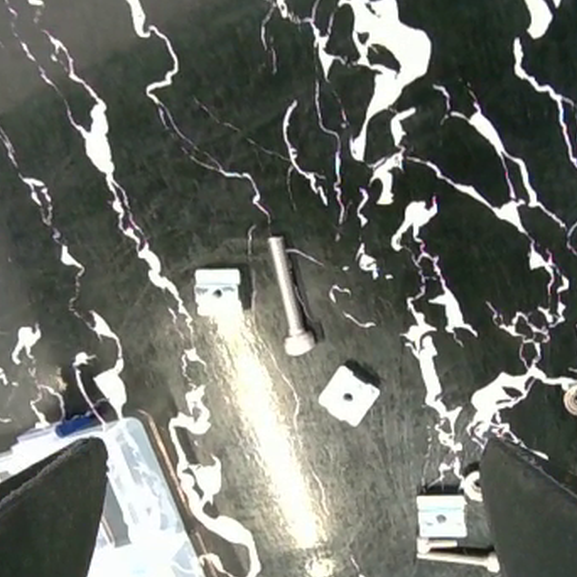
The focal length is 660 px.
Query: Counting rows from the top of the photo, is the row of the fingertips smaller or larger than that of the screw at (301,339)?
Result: larger
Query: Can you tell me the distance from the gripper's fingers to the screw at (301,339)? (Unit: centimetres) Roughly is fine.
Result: 12 centimeters
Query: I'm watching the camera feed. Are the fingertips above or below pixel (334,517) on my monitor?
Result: above
